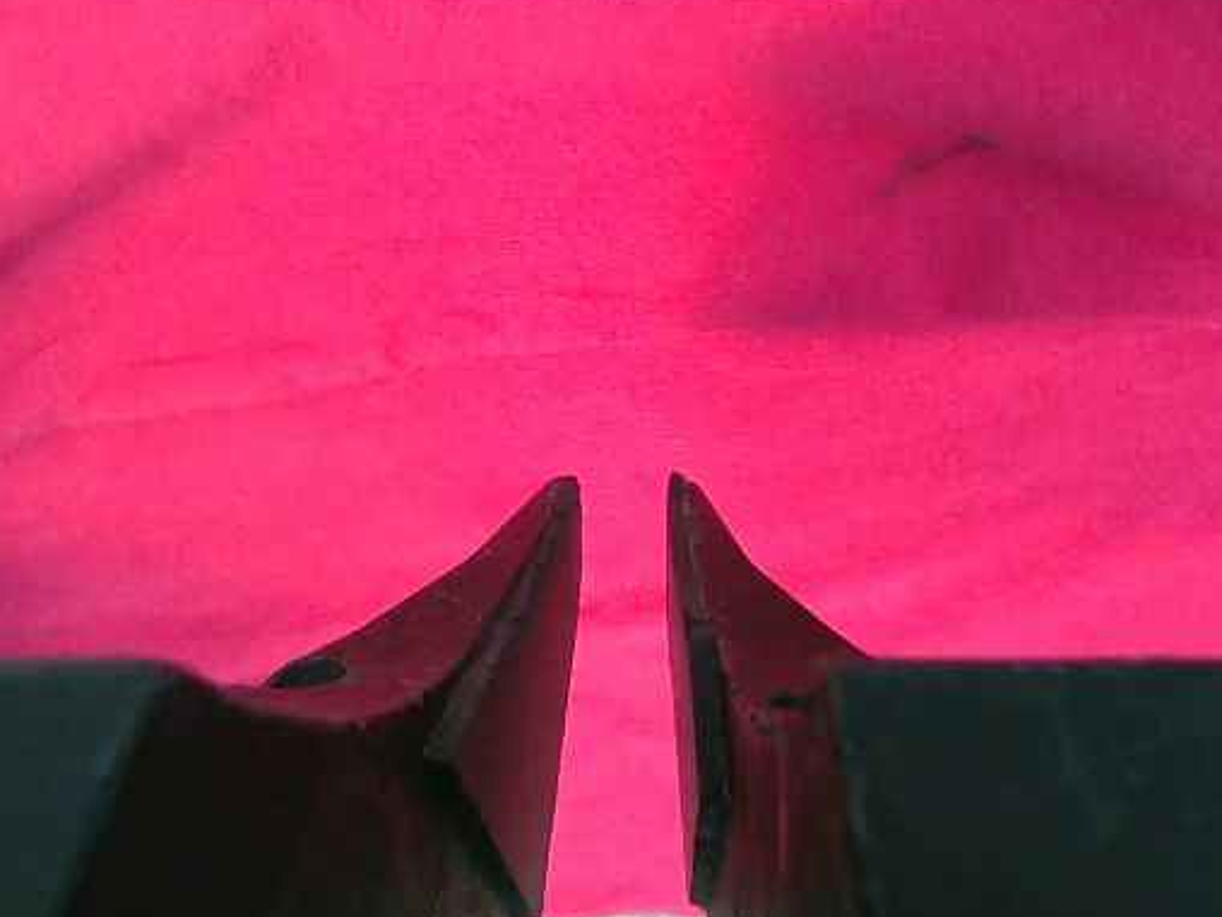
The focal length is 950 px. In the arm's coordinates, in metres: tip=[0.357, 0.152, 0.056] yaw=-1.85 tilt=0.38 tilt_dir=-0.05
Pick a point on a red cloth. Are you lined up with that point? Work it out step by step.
Red cloth: at (910, 179)
Going straight down, the gripper lands at: (648, 379)
Offset right in the image ≈ 0.046 m
Offset up in the image ≈ 0.040 m
Image right, in the arm's axes = (cos(yaw), sin(yaw)) = (cos(-1.85), sin(-1.85)) = (-0.276, -0.961)
Image up, in the arm's axes = (-sin(yaw), cos(yaw)) = (0.961, -0.276)
Move = offset right · image right + offset up · image up = 0.046 · (-0.276, -0.961) + 0.040 · (0.961, -0.276) = (0.026, -0.055) m
Target = tip + move = (0.357, 0.152) + (0.026, -0.055) = (0.383, 0.097) m
Distance to move = √(0.026² + (-0.055)²) = 0.061 m
Lined up (within 0.02 m)? 0.061 ≥ 0.02, so no
